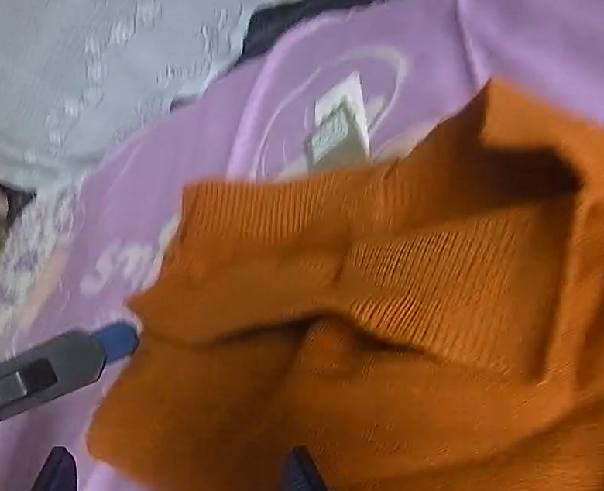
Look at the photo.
Prompt: The spot at <407, 477> and the spot at <205, 108>: how much farther off is the second one, in inches?
Response: Approximately 16.6 in

Prompt: Estimate the true distance between the spot at <95, 25> and the spot at <393, 376>. Measure in inches.
Response: Approximately 27.5 in

Prompt: How far off is the spot at <95, 25> from whoever took this picture, in inches?
Response: Approximately 24.9 in

Prompt: From the camera, how far is the spot at <139, 56>, in inches?
Response: Approximately 26.4 in

Prompt: Compared with the spot at <393, 376>, is the spot at <547, 388> farther from the camera?
Response: Nope

Prompt: distance from camera to the spot at <333, 464>, in inches?
Response: Approximately 5.7 in

